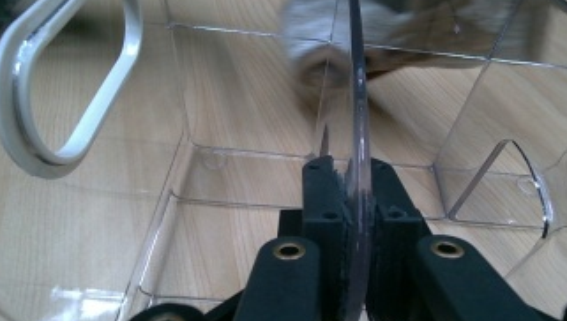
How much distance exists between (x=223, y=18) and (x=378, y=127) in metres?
0.130

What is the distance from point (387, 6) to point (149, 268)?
18.2 cm

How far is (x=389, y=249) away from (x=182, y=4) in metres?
0.189

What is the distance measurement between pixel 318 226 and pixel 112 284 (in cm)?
15.4

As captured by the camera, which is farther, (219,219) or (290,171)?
(290,171)

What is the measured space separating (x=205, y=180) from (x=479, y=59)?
17.8 centimetres

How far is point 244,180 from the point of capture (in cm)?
23.7

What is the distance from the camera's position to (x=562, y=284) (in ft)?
0.654

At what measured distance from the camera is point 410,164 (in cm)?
25.2

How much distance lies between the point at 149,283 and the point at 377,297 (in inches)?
5.85

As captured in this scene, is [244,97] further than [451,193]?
Yes

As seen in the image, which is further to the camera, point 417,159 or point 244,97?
point 244,97

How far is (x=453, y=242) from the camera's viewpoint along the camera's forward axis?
2.74 inches

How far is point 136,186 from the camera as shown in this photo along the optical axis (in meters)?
0.231

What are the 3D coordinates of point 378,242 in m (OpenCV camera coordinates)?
(0.019, 0.016, 0.075)

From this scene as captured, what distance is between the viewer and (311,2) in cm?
20.8

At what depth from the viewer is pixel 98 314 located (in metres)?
0.183

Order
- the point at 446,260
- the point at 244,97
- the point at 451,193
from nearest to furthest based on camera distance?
the point at 446,260 < the point at 451,193 < the point at 244,97

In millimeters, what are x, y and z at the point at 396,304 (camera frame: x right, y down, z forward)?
(23, 29, 76)

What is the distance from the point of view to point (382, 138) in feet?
0.876

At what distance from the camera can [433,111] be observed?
28.7 cm

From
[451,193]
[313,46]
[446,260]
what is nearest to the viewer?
[446,260]

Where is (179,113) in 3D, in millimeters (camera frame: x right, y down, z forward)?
(-69, -32, 264)
